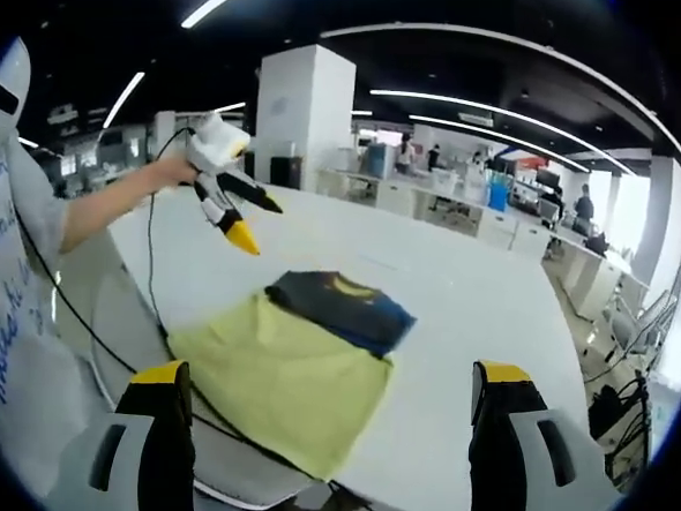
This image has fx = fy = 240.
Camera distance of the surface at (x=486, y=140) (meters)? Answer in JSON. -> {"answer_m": 4.895}
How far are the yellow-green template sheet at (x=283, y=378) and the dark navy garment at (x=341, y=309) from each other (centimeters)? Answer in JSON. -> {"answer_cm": 21.1}
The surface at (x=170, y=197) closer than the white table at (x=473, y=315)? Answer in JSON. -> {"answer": false}
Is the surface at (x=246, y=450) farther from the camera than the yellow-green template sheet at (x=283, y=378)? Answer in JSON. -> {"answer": false}
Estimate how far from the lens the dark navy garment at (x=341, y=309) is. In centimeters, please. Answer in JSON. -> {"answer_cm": 51.1}
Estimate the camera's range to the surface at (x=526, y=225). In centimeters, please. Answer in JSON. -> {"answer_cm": 185.8}
